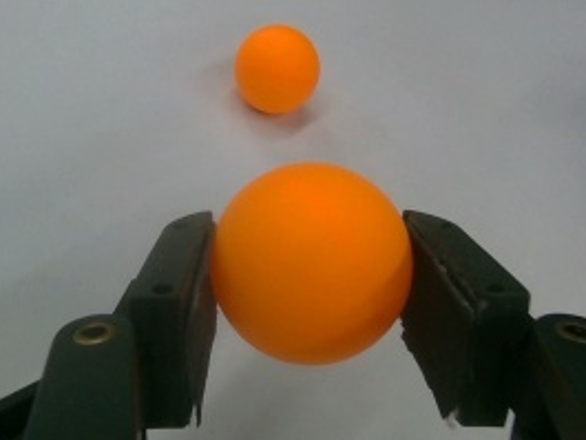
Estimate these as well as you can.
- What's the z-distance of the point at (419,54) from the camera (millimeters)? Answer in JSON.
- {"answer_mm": 307}
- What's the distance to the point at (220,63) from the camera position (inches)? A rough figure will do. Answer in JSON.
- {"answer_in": 10}
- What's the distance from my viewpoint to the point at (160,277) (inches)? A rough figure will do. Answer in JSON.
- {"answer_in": 3}
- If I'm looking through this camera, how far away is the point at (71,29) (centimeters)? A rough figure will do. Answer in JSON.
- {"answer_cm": 23}
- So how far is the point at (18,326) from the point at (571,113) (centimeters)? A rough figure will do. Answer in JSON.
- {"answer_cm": 33}
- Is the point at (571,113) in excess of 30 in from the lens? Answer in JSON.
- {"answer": false}
